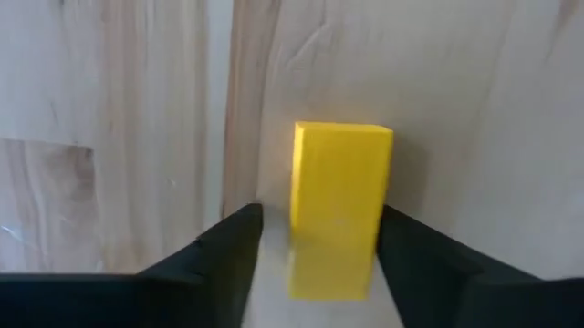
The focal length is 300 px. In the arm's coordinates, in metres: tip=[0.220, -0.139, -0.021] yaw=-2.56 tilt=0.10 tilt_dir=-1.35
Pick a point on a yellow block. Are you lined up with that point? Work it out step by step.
Yellow block: at (341, 150)
Going straight down, the gripper lands at: (321, 218)
Error right in the picture ≈ 0.002 m
Error up in the picture ≈ 0.030 m
Picture right, in the arm's axes = (cos(yaw), sin(yaw)) = (cos(-2.56), sin(-2.56)) = (-0.836, -0.549)
Picture up, in the arm's axes = (-sin(yaw), cos(yaw)) = (0.549, -0.836)
Move = error right × picture right + error up × picture up = 0.002 × (-0.836, -0.549) + 0.030 × (0.549, -0.836) = (0.015, -0.026) m
New position = tip + move = (0.220, -0.139) + (0.015, -0.026) = (0.235, -0.165) m
Distance to move = √(0.015² + (-0.026)²) = 0.030 m
Lined up (within 0.02 m)? 0.030 ≥ 0.02, so no
